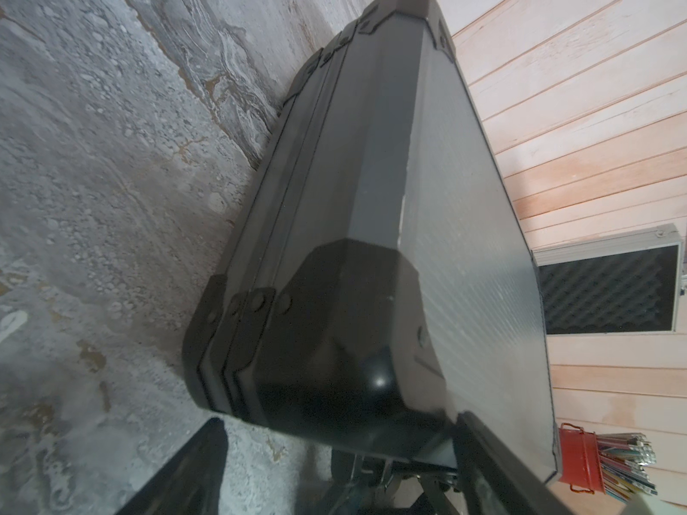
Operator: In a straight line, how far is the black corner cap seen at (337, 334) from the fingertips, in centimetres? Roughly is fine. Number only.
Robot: 4
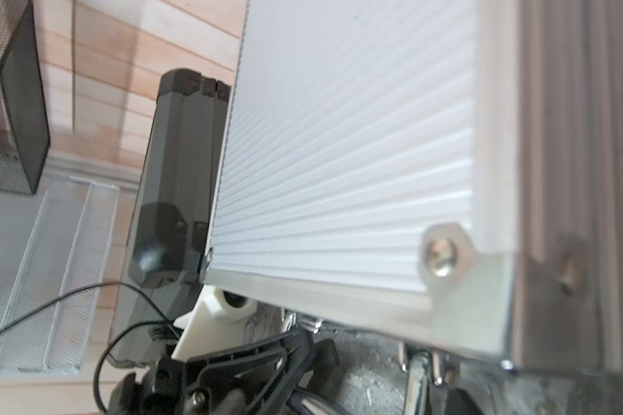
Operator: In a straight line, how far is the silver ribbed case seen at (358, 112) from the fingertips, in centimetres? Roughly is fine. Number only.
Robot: 7
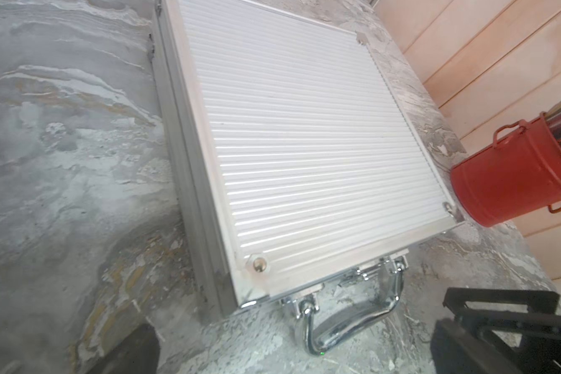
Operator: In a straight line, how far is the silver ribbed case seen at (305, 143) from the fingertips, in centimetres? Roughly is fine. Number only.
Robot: 11
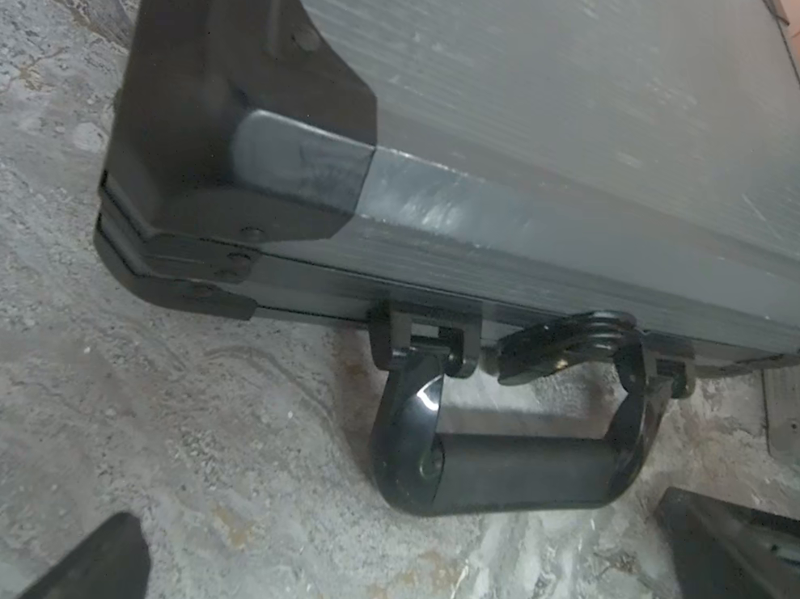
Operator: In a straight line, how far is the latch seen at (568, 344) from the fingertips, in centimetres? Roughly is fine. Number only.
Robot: 10
